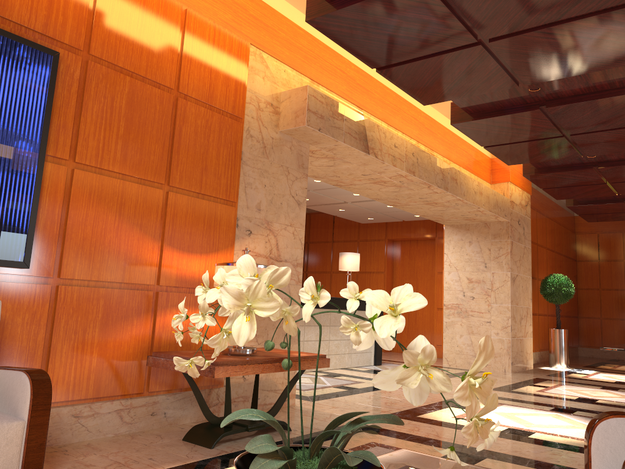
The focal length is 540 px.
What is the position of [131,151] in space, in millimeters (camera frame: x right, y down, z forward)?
(-1371, -463, 4096)

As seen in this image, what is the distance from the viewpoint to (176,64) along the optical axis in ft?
14.7

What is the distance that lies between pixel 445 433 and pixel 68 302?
10.3 ft

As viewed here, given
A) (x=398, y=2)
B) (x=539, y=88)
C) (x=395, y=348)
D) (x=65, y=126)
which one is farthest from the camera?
(x=395, y=348)

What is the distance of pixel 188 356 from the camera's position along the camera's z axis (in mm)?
3716

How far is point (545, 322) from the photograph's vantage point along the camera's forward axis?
41.7 ft

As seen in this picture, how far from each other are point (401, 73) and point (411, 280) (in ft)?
27.5

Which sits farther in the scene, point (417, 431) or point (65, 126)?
point (417, 431)

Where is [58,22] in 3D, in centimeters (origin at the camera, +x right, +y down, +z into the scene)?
(-174, -130, 370)

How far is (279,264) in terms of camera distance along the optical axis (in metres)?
5.42

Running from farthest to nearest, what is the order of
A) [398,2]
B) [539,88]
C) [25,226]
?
1. [539,88]
2. [398,2]
3. [25,226]

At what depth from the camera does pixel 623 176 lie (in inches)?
338

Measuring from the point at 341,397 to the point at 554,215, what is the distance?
10121mm

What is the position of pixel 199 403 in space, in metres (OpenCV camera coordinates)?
(-0.83, 1.41, 3.98)

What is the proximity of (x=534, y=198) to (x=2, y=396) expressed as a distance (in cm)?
1202

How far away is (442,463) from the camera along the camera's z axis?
184 centimetres

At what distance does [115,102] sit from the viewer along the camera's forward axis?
401 centimetres

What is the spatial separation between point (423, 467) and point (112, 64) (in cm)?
351

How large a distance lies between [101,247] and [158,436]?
144cm

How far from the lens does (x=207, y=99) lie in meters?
4.74

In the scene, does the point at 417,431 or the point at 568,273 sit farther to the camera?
the point at 568,273

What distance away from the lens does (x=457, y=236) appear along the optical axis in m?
10.7

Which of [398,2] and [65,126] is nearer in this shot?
[65,126]
